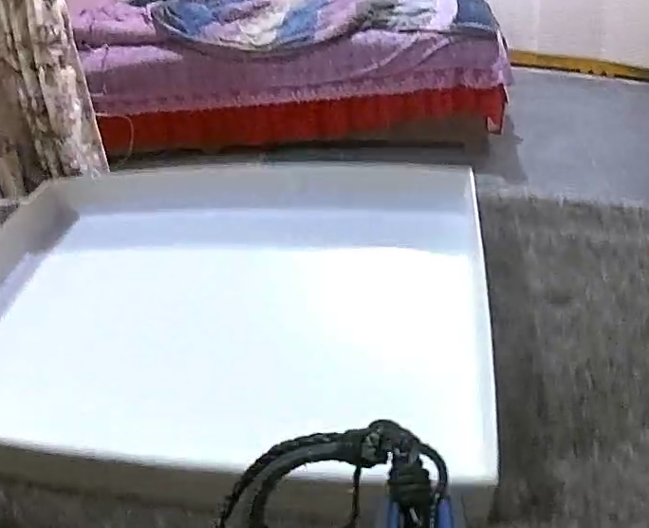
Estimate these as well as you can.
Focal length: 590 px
<question>Compute the depth of the surface at (351, 46) in camera coordinates. Roughly is fine. Don't use digits.</question>
<answer>two hundred one centimetres</answer>
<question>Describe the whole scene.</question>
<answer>A large, empty white tray with raised sides sits on a grey carpet. Behind it is a bed with purple and red coverings and a crumpled multicoloured blanket, with a patterned curtain at the left. Black cords and some blue parts show at the bottom edge of the view.</answer>
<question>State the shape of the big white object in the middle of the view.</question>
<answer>Rectangular with raised sides</answer>
<question>How much more distant than the surface at (591, 275) is the surface at (534, 75)? Roughly is fine. Don't use digits.</question>
<answer>two hundred seventy-six centimetres</answer>
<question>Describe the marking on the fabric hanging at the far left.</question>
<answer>It has a blotchy, floral-looking print on a pale background.</answer>
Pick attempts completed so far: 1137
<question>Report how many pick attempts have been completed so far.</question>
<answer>1137 pick attempts have been completed so far.</answer>
<question>The tray at (478, 344) and the surface at (290, 315): which one is nearer to the camera?</question>
<answer>the tray at (478, 344)</answer>
